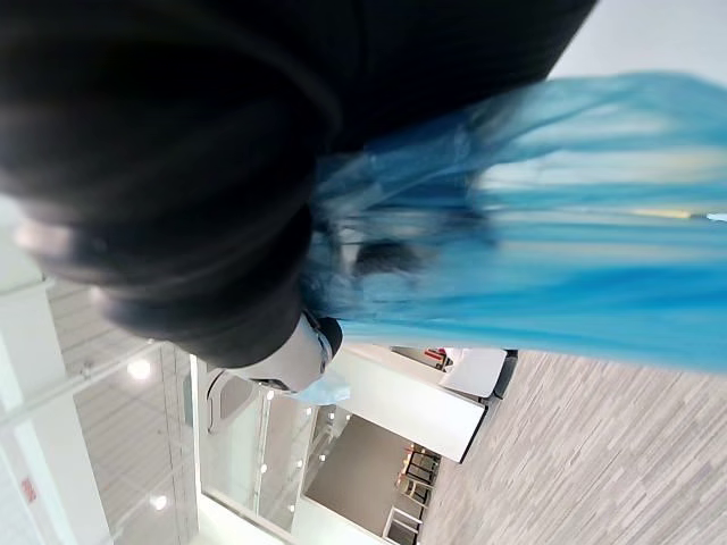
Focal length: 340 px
depth reading for point <132, 327>:
6.9cm
farther from lens, point <643, 234> or point <626, 435>:
point <626, 435>
point <692, 471> vs point <641, 443> nearer camera:
point <692, 471>
d(point <643, 234>, point <696, 148>):
2.3cm
3D distance between point <641, 443> and point <692, 471>:
28.0cm
distance camera to point <298, 294>:
8.5cm
